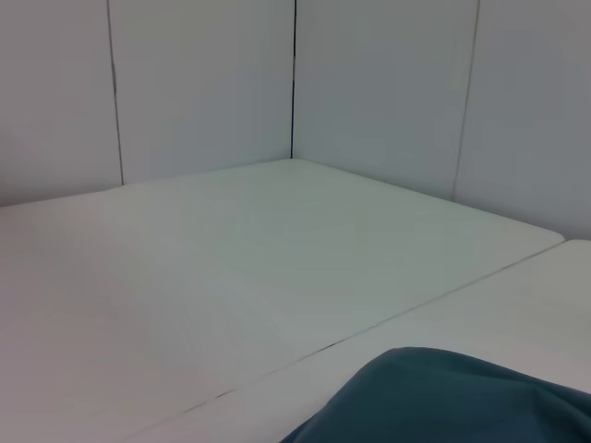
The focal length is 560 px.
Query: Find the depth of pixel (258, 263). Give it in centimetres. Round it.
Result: The estimated depth of pixel (258, 263) from the camera is 68 centimetres.
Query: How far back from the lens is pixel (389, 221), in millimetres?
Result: Relative to the camera, pixel (389, 221) sits at a depth of 837 millimetres.
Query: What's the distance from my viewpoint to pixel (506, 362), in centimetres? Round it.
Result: The distance between the lens and pixel (506, 362) is 49 centimetres.
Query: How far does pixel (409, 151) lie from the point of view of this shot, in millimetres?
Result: Measured from the camera, pixel (409, 151) is 1005 millimetres away.
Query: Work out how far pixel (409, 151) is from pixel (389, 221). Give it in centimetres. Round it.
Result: As the crow flies, pixel (409, 151) to pixel (389, 221) is 22 centimetres.
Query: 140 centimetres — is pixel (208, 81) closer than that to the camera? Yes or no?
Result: Yes.
